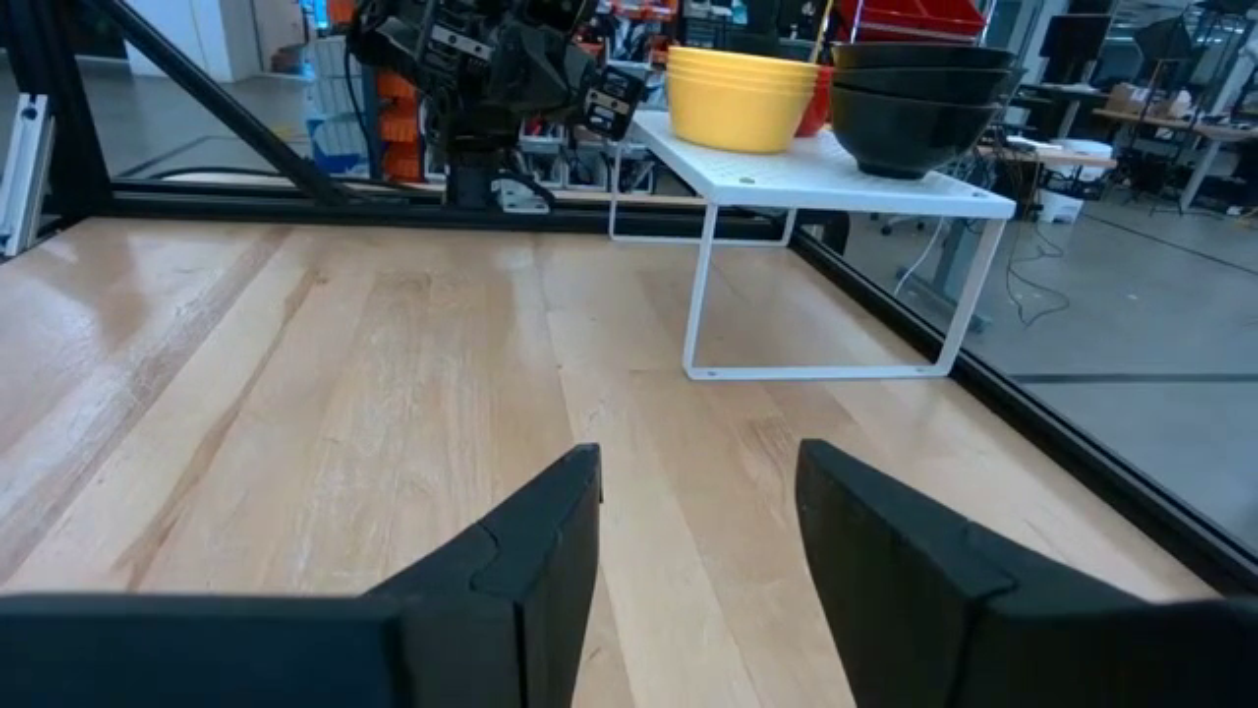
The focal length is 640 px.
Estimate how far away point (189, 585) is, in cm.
25.5
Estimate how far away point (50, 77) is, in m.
0.555
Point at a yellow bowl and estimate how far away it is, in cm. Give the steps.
Location: (740, 118)
Edge pixels: (671, 107), (796, 124)
Apparent size = sqrt((796 - 671)^2 + (124 - 107)^2) = 126 px
Real size: about 9.6 cm
Depth = focal length * real size / apparent size = 640 * 9.6 / 126 = 48.8 cm
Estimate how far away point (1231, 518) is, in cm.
170.2
